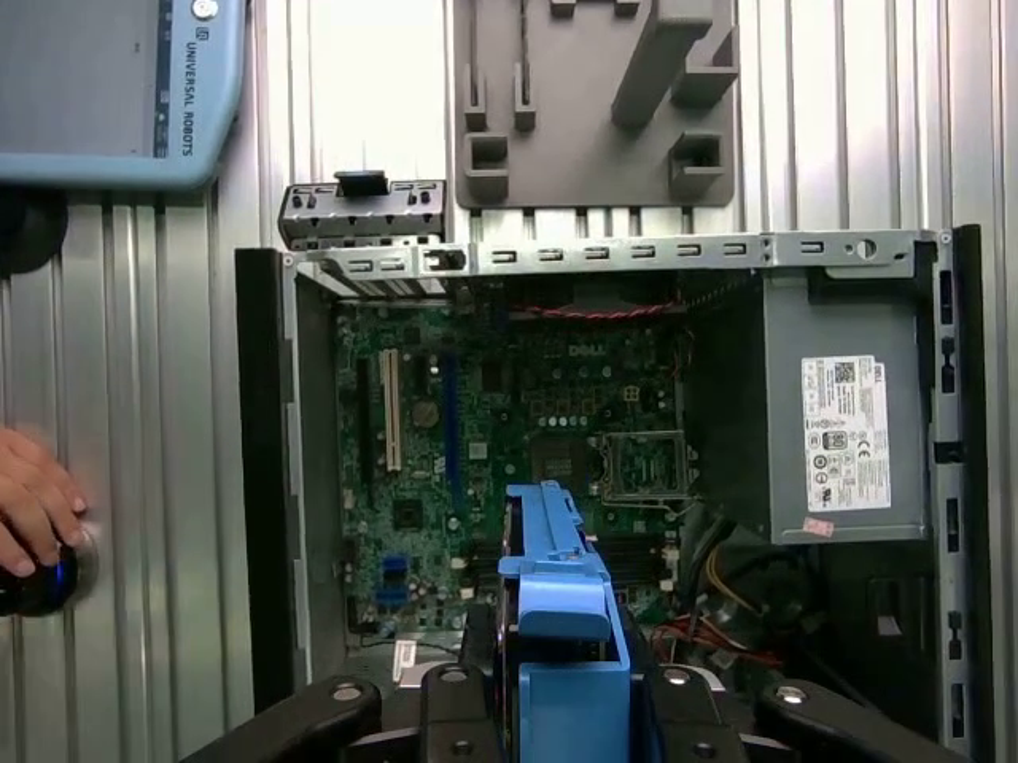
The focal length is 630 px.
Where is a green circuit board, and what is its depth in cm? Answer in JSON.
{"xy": [465, 406], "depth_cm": 45.4}
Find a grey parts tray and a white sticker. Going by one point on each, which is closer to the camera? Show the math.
Grey parts tray: pixel (595, 102), depth: about 46.3 cm
White sticker: pixel (843, 388), depth: about 31.4 cm
Depths: 31.4 < 46.3
Closer: white sticker
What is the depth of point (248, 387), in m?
0.297
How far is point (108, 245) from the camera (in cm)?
46.8
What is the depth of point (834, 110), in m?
0.471
